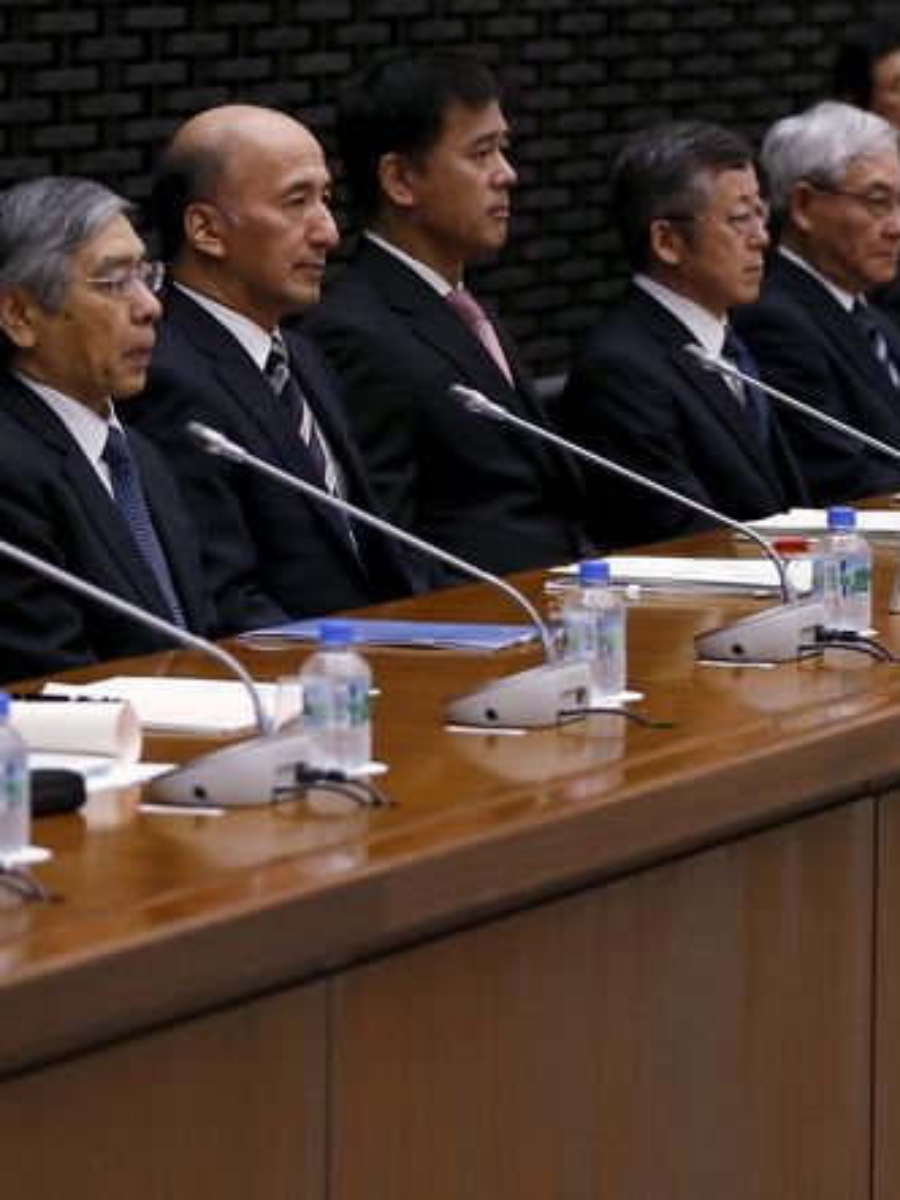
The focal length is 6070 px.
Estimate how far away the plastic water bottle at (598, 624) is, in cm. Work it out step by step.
Edges: (593, 559), (595, 705)
True size ~ 16.7 cm
Size in pixels = sqrt((595 - 593)**2 + (705 - 559)**2) = 146 px
Distance from the camera = focal length * true size / size in pixels = 6070 * 16.7 / 146 = 694.3 cm
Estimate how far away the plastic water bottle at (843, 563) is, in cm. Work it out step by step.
Edges: (841, 506), (843, 632)
True size ~ 16.1 cm
Size in pixels = sqrt((843 - 841)**2 + (632 - 506)**2) = 126 px
Distance from the camera = focal length * true size / size in pixels = 6070 * 16.1 / 126 = 775.6 cm
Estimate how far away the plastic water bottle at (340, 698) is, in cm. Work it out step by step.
Edges: (335, 620), (336, 772)
True size ~ 15.5 cm
Size in pixels = sqrt((336 - 335)**2 + (772 - 620)**2) = 152 px
Distance from the camera = focal length * true size / size in pixels = 6070 * 15.5 / 152 = 619.0 cm
